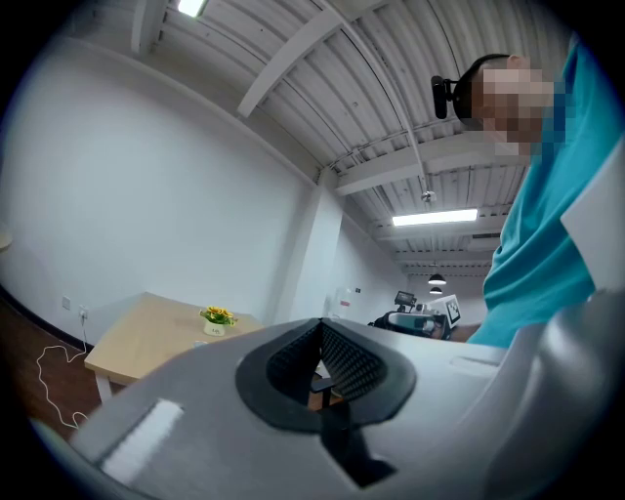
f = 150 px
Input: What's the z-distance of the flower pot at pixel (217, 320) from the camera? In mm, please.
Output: 691 mm
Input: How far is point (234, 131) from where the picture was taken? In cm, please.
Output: 123.0 cm
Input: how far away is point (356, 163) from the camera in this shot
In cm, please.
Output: 186.4 cm
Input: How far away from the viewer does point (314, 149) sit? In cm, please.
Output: 179.9 cm
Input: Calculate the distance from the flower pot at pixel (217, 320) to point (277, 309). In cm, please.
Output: 96.4 cm
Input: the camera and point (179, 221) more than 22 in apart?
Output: yep
